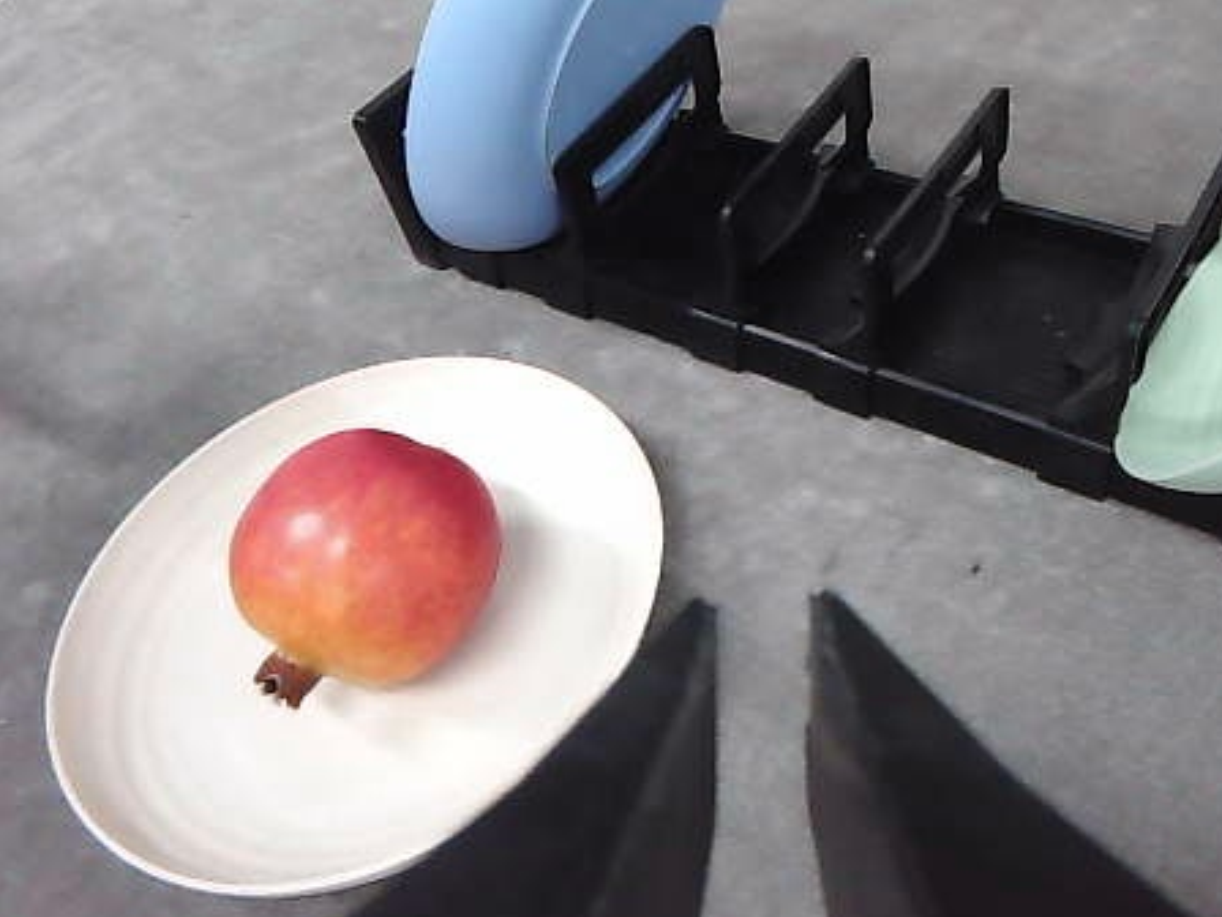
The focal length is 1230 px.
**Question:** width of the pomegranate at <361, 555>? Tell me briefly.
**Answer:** Looks like 8.2 cm.

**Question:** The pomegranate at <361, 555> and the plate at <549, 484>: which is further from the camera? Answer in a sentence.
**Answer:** That would be the plate.

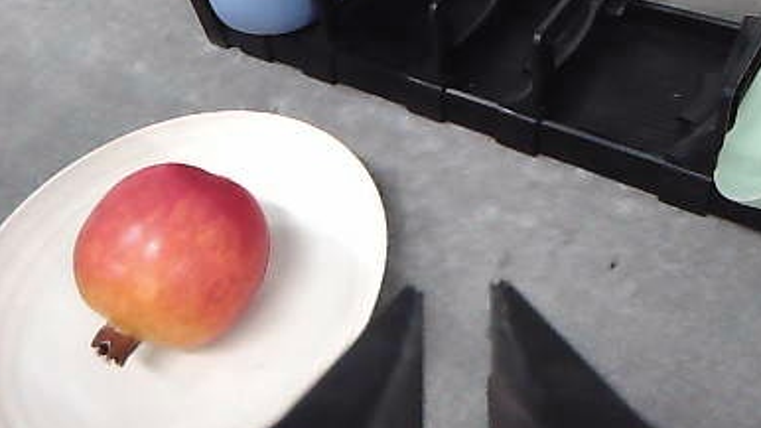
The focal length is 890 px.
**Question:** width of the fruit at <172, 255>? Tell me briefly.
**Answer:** Looks like 7.7 cm.

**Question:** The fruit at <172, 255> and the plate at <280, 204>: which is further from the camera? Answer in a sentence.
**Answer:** That would be the plate.

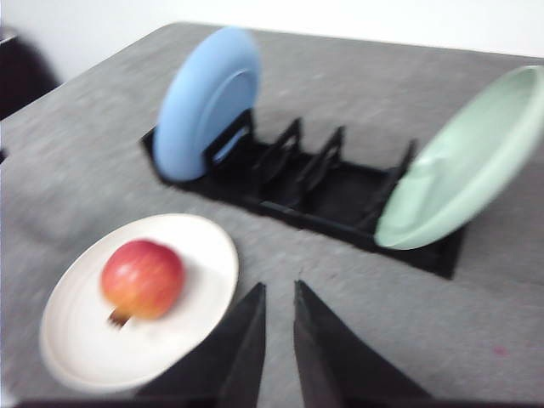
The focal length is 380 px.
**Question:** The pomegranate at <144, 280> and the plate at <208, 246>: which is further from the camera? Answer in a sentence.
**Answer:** That would be the plate.

